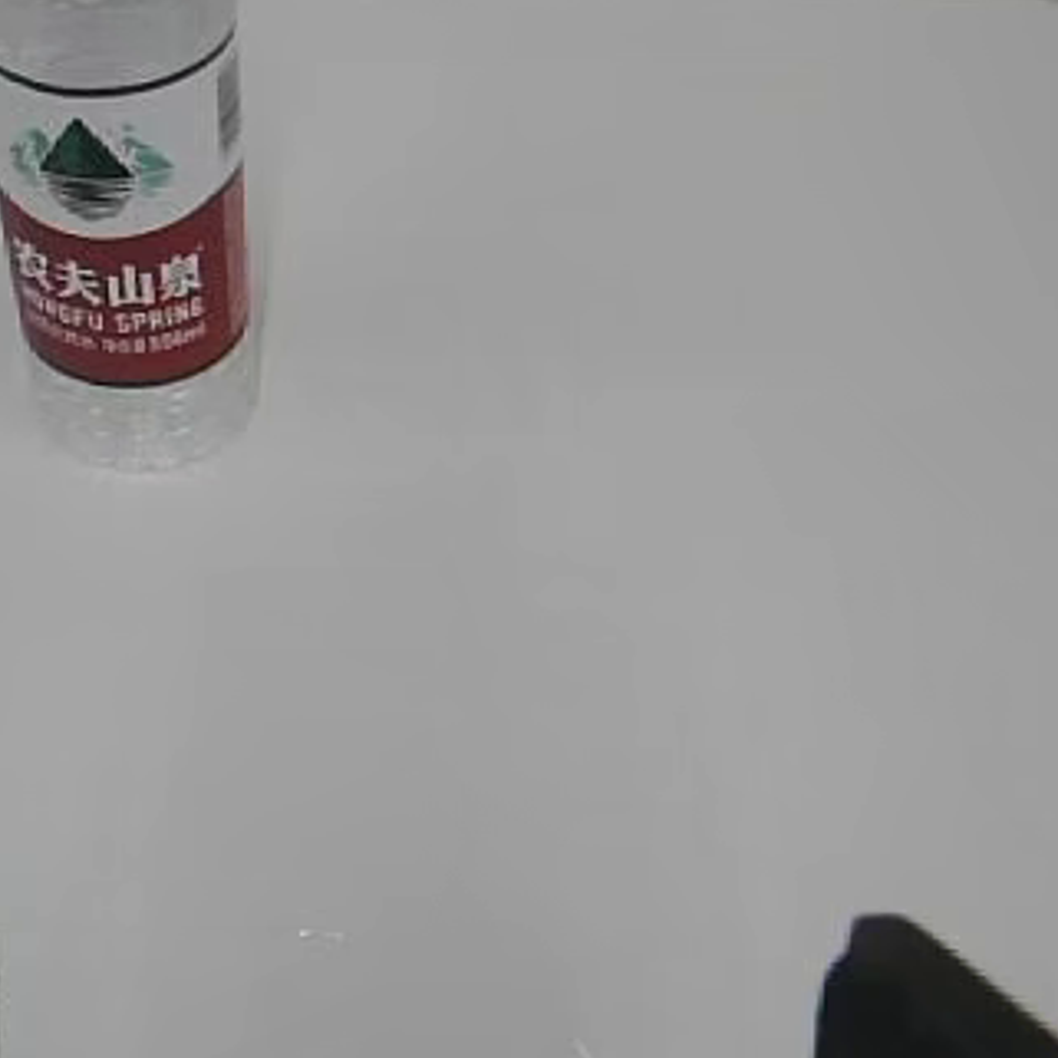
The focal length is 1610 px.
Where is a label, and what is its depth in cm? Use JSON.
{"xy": [117, 182], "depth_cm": 38.2}
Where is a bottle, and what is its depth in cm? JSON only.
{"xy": [93, 4], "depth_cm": 35.3}
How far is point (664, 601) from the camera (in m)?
0.433
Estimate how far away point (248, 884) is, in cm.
37.3
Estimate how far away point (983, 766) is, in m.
0.403
